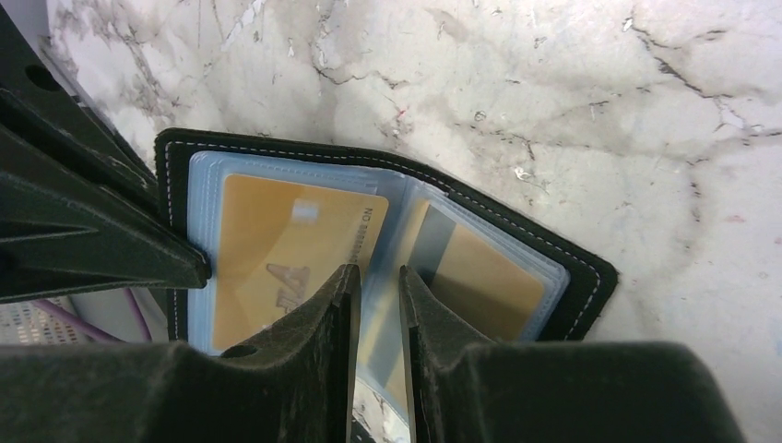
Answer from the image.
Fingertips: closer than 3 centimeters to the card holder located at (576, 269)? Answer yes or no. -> no
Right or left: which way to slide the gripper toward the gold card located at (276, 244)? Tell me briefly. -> Relative to the gripper, the gold card located at (276, 244) is on the left.
